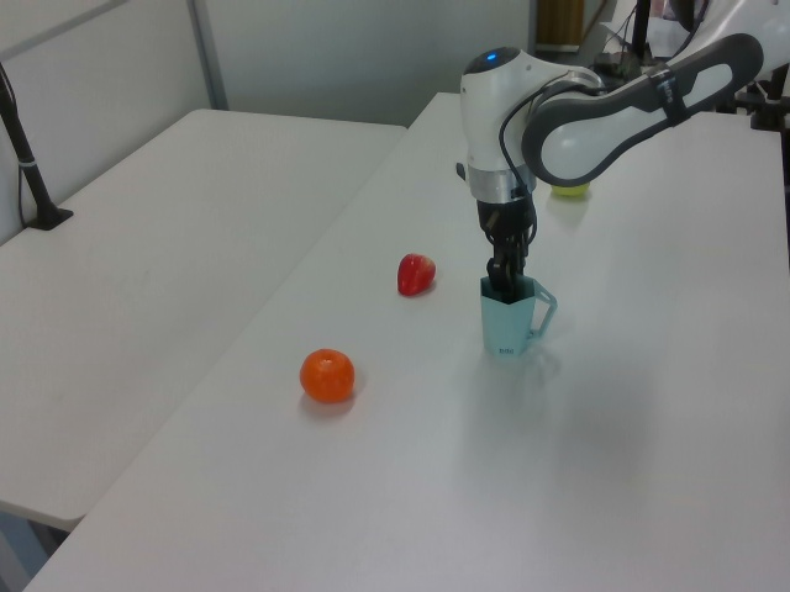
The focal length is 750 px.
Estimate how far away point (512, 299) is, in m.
1.070
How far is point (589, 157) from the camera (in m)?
0.820
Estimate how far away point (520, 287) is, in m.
1.108
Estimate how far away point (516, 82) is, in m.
0.885
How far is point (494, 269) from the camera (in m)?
1.002
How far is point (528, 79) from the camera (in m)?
0.891
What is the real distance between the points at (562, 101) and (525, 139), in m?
0.057
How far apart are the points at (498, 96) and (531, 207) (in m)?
0.173
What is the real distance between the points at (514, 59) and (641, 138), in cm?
17.6
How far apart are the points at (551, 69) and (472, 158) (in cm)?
14.3
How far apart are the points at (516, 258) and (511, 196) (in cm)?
10.6
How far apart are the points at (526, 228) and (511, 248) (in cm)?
3.6
